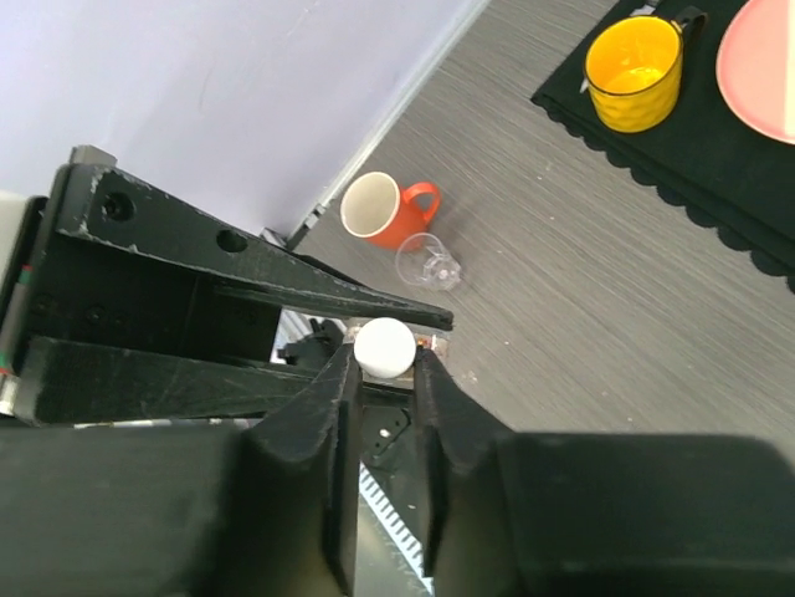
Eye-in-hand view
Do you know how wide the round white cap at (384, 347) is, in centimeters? Close to 1.6 cm.
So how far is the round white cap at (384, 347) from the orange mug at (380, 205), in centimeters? It's about 50.4 cm.
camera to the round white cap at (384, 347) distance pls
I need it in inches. Close to 5.0 in.
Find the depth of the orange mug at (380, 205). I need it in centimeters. 61.4 cm, roughly.
